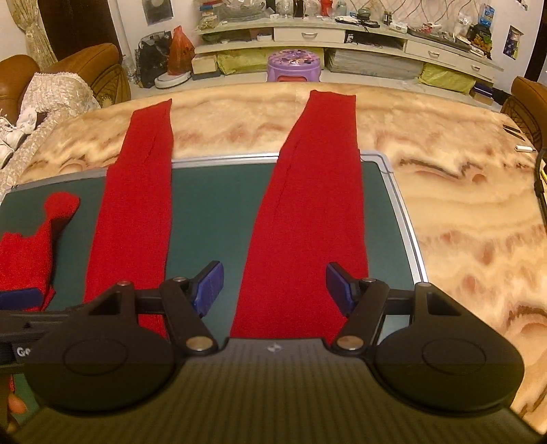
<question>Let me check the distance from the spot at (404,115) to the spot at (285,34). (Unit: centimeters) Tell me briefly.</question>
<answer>Estimated: 140.1 cm.</answer>
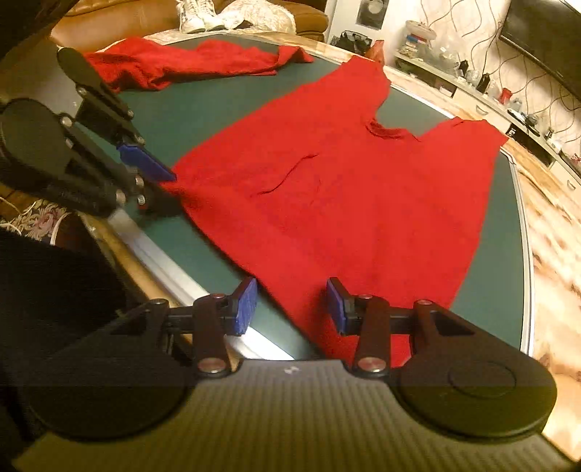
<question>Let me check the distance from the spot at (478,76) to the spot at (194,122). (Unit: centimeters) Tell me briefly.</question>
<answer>Estimated: 224.5 cm.</answer>
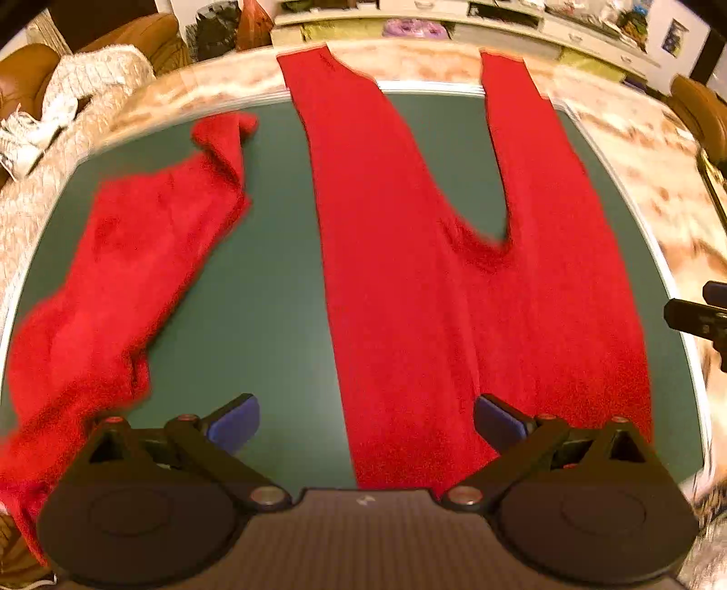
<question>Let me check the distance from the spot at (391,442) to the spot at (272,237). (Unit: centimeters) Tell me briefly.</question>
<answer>Estimated: 21.2 cm.</answer>
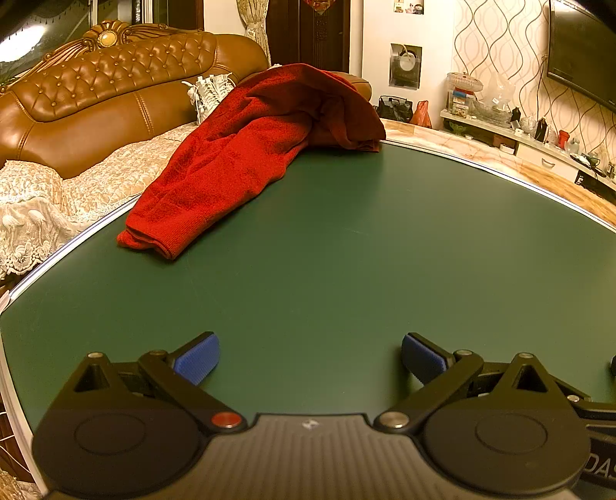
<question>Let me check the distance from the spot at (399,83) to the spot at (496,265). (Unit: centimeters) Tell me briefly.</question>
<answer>Estimated: 226.2 cm.</answer>
